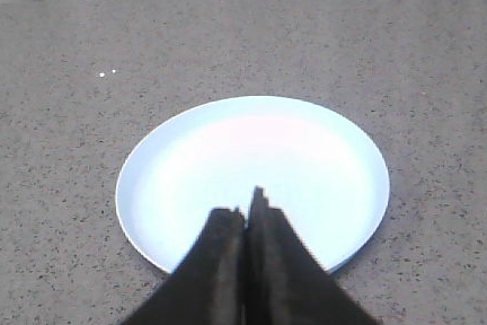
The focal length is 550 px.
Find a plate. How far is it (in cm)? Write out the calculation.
Position in the image: (317, 164)
Endpoints: (117, 184), (388, 182)
Apparent size = sqrt((388 - 117)^2 + (184 - 182)^2) = 271 px
Real size ≈ 18.5 cm
Distance from the camera = focal length * real size / apparent size = 550 * 18.5 / 271 = 37.5 cm
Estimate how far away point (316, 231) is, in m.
0.363
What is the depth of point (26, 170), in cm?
43.4
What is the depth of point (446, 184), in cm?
39.0
